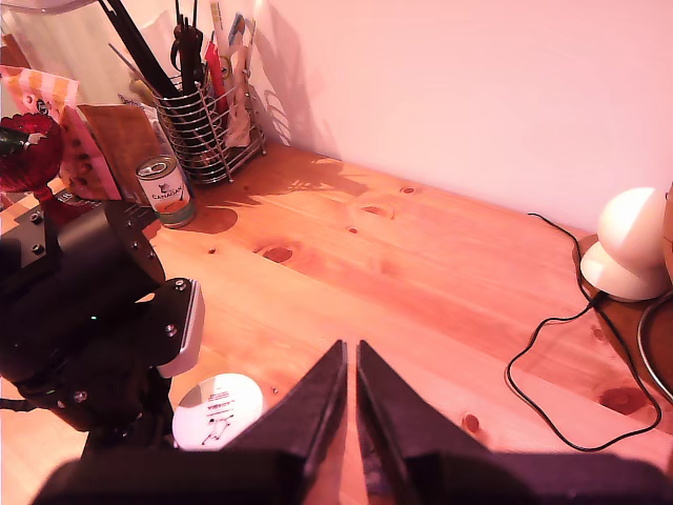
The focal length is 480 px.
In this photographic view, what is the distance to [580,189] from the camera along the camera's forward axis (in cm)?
58.0

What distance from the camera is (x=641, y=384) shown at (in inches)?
17.78

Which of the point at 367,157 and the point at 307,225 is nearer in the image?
the point at 307,225

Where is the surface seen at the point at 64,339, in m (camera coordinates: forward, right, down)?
(0.270, -0.156, 0.049)

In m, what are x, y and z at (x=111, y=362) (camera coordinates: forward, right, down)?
(0.286, -0.137, 0.066)

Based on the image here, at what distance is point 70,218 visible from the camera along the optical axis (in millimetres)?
707

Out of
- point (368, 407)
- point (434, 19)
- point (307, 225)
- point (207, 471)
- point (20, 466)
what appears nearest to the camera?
point (207, 471)

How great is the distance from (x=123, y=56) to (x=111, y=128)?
109 mm

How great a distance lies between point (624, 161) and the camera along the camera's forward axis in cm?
52.9

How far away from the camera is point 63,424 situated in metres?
0.484

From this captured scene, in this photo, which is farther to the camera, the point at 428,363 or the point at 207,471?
the point at 428,363

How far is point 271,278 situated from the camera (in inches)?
23.69

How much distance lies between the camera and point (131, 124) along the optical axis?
2.113ft

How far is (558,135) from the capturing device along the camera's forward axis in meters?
0.551

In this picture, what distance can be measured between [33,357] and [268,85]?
0.596 meters

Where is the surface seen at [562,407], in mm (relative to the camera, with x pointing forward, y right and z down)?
(445, 203, 144)

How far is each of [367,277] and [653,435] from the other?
32.1 centimetres

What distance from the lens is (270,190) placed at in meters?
0.735

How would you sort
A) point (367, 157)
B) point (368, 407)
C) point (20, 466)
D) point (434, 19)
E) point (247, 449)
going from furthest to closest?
point (367, 157), point (434, 19), point (20, 466), point (368, 407), point (247, 449)

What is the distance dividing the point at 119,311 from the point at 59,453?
26.7cm

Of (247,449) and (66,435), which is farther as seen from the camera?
(66,435)

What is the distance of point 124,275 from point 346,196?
462mm

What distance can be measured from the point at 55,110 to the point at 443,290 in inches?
22.36
